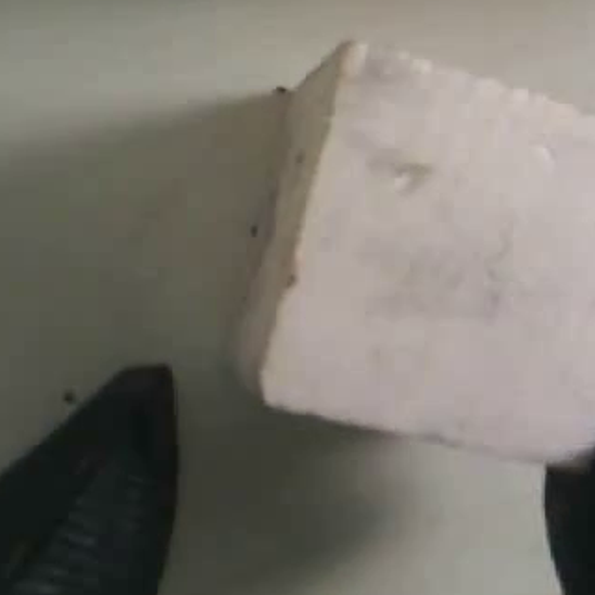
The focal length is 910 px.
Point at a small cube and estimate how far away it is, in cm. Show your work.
Position in the image: (458, 228)
Edge pixels: (410, 433), (488, 81)
Size in pixels = √((488 − 410)² + (433 − 81)²) = 361 px
True size ≈ 3.9 cm
Distance from the camera = focal length × true size / size in pixels = 910 × 3.9 / 361 = 9.8 cm
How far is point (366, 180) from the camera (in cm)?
9.6
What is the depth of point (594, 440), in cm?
9.9
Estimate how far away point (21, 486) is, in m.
0.09
